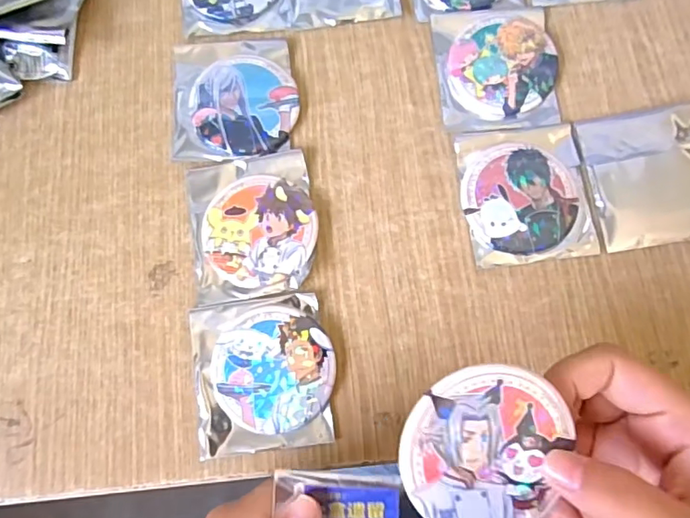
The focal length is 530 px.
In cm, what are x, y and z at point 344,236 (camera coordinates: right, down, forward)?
(-0.1, -1.3, 29.7)

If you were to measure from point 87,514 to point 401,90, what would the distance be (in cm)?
89.1

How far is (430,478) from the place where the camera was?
0.615 ft

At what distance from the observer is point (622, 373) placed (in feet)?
0.65

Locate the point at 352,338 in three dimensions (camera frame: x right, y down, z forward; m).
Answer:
(0.004, 0.043, 0.284)

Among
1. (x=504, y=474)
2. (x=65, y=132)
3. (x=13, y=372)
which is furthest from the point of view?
(x=65, y=132)

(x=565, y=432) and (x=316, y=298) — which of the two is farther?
(x=316, y=298)

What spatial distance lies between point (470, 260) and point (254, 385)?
5.27 inches

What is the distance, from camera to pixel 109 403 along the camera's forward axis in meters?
0.28

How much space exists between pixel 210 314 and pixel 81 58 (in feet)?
0.60

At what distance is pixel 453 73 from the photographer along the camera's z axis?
0.32m

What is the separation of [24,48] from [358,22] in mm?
206

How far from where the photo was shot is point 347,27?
1.072ft

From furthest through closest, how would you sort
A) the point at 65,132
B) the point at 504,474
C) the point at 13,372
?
the point at 65,132
the point at 13,372
the point at 504,474

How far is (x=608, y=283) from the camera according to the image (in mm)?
292

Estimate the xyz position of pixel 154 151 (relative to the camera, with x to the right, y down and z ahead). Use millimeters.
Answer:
(-113, -63, 308)

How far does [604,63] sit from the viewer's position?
1.060ft

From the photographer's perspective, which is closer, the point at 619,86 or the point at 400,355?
the point at 400,355

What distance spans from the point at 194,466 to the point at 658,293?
0.26 metres

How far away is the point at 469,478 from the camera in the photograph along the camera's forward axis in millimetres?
189

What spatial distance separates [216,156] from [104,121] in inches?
2.92

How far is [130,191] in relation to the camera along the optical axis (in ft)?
0.99
